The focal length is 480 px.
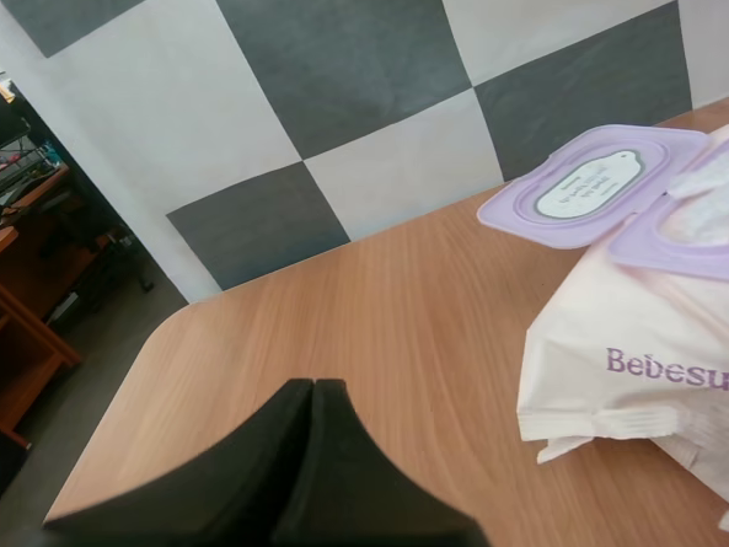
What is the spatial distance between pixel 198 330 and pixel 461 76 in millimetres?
332

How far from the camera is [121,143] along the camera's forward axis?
0.420 m

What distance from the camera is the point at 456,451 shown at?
0.792 feet

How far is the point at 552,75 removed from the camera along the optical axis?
36.8 centimetres

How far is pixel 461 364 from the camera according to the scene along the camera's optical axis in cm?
28.4

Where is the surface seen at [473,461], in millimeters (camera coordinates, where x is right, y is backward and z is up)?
(53, -233, -92)

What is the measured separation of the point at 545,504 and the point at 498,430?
0.142 feet

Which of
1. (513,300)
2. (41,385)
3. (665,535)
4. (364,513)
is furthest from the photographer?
(41,385)

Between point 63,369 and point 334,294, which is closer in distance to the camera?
point 334,294

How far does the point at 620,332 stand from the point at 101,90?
419mm

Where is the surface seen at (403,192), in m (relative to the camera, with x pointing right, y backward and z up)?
(0.035, -0.433, 0.073)

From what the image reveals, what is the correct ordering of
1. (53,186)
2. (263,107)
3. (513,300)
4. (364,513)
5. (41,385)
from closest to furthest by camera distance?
(364,513)
(513,300)
(263,107)
(41,385)
(53,186)

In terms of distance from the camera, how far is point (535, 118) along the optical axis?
1.273 feet

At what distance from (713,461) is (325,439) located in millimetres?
166

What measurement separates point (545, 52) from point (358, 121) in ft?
0.500

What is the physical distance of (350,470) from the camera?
2.95 inches

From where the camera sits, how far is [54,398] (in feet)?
6.320

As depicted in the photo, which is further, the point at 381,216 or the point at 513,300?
the point at 381,216

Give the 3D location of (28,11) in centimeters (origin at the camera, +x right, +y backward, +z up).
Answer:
(-25.5, -35.9, 19.9)

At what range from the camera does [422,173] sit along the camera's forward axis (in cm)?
42.2

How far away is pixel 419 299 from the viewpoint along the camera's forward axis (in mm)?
350

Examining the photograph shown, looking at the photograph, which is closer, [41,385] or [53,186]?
[41,385]

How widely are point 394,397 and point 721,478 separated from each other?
0.529ft
